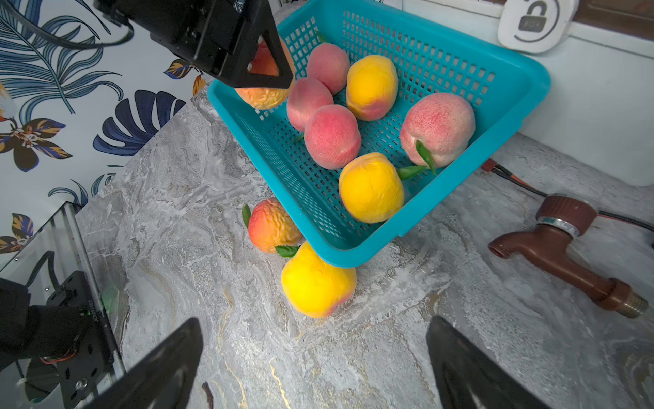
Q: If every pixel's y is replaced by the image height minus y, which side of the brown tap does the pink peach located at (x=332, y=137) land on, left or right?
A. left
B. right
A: A
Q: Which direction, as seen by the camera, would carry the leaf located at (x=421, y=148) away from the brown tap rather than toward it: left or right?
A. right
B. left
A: B
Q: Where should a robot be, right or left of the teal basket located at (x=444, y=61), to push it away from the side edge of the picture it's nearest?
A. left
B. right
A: B
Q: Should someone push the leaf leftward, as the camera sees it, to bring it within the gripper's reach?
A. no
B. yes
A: B
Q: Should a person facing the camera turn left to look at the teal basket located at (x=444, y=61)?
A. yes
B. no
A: A
